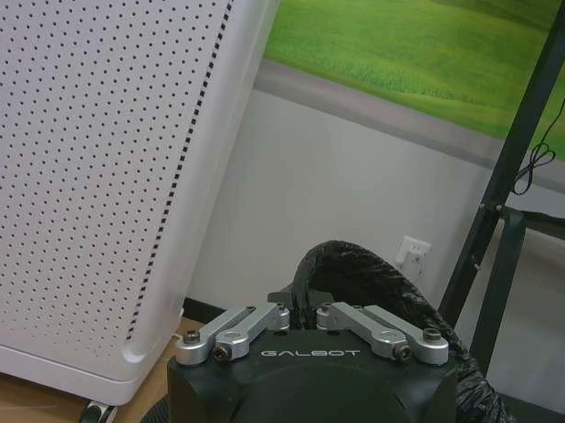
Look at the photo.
Is the camera closer to the spot at column 136, row 376 than to the spot at column 470, row 196? Reply YES or NO.
YES

Length of the straight line joining the spot at column 77, row 355 and the spot at column 406, row 172? Answer in a sentence.
From the spot at column 77, row 355 to the spot at column 406, row 172 it is 88.6 cm.

Depth estimate for the spot at column 406, row 172, please. Answer in a sentence.
Looking through the camera, the spot at column 406, row 172 is about 102.1 cm away.

